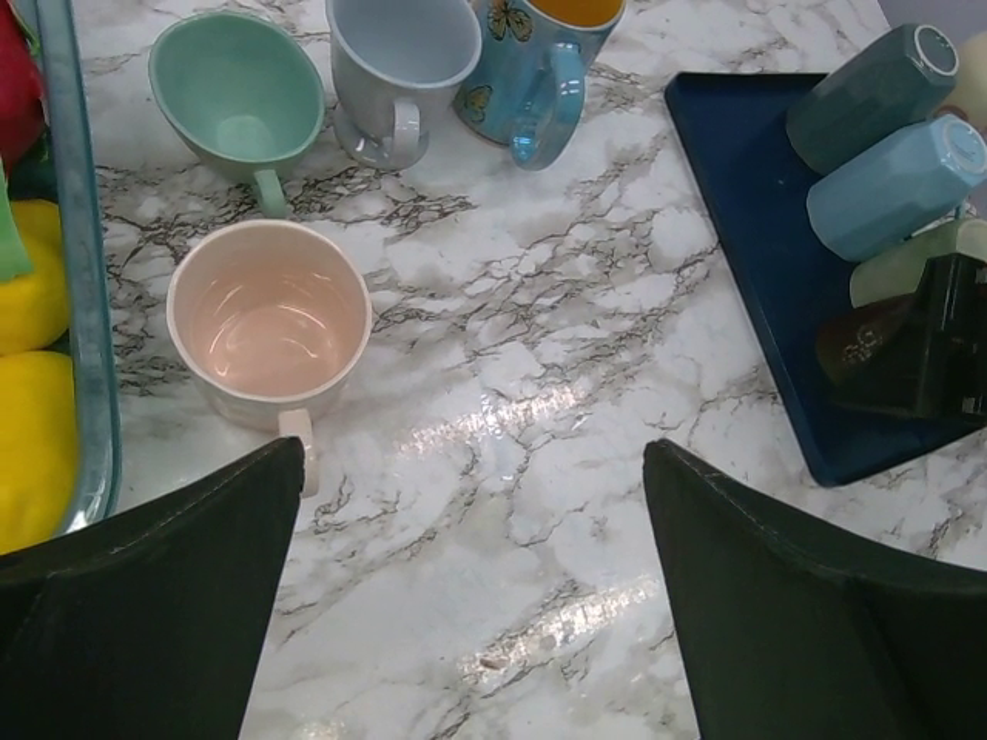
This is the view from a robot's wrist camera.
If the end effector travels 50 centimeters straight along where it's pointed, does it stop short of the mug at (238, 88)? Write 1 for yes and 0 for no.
0
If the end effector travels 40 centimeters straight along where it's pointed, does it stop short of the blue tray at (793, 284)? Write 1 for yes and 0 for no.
0
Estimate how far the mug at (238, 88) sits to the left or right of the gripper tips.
Close to 15.1 centimeters to the left.
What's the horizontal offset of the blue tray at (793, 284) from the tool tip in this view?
Approximately 25.5 centimeters to the right.
